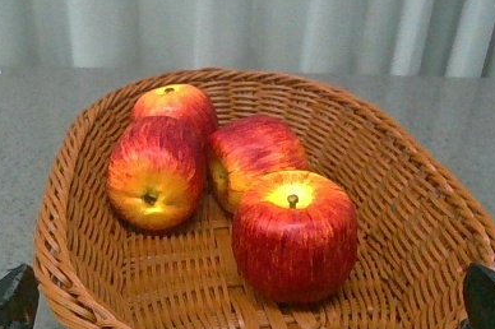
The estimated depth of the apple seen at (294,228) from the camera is 25 cm.
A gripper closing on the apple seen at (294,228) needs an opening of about 6 cm.
